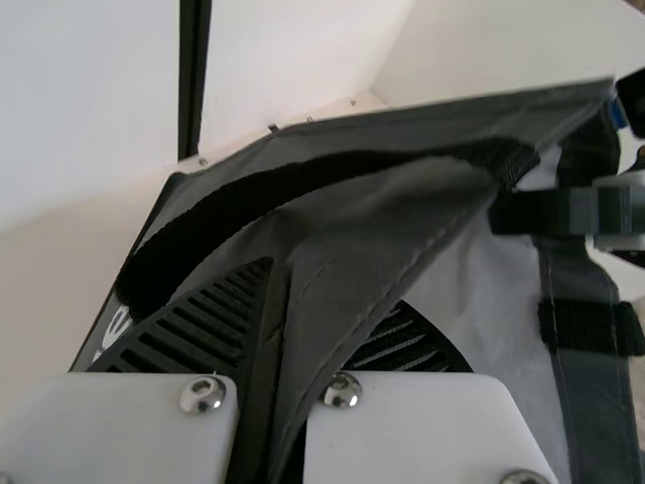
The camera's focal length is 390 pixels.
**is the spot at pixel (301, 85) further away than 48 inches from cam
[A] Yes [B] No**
B

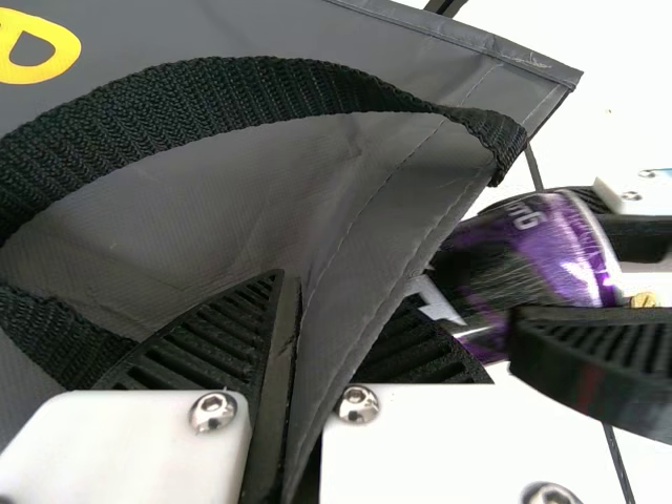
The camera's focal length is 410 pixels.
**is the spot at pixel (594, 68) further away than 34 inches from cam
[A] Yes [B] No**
B

